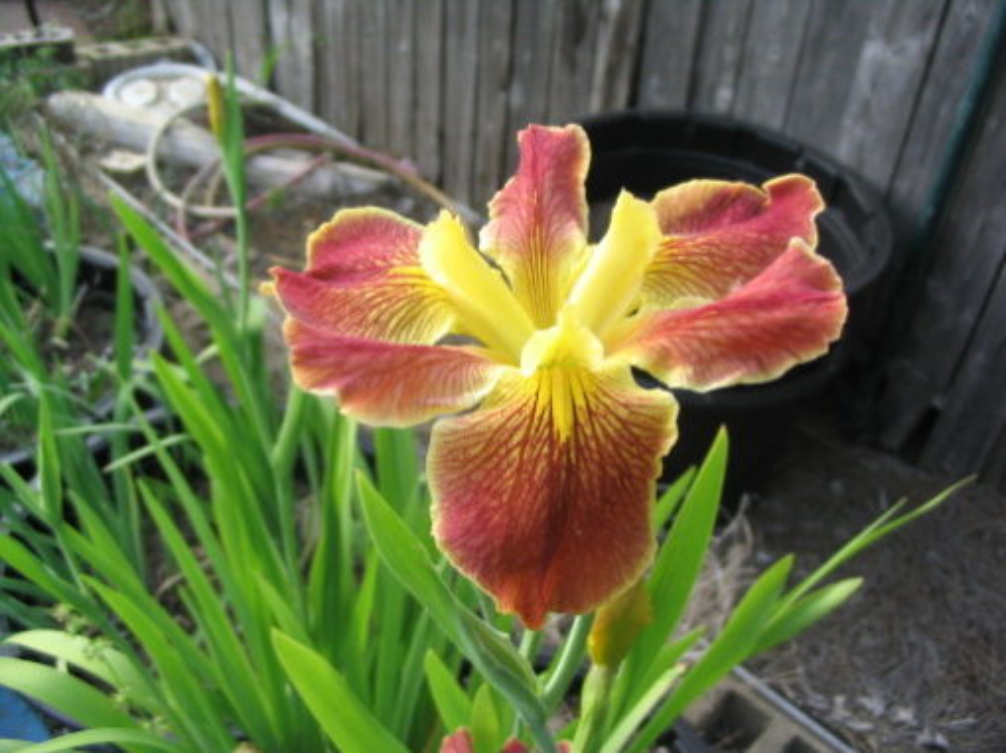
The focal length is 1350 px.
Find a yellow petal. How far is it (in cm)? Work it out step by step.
Position in the image: (474, 288)
Endpoints: (429, 225), (519, 355)
Size in the image = sqrt((519 - 429)**2 + (355 - 225)**2) = 158 px
Real size ~ 3.5 cm
Depth = focal length * real size / size in the image = 1350 * 3.5 / 158 = 29.9 cm
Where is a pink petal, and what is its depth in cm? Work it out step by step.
Position in the image: (742, 328)
Endpoints: (614, 355), (841, 294)
Size in the image = sqrt((841 - 614)**2 + (355 - 294)**2) = 235 px
Real size ~ 4.6 cm
Depth = focal length * real size / size in the image = 1350 * 4.6 / 235 = 26.4 cm
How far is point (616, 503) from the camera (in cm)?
26.1
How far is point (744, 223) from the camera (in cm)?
30.6
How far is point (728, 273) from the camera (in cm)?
30.3
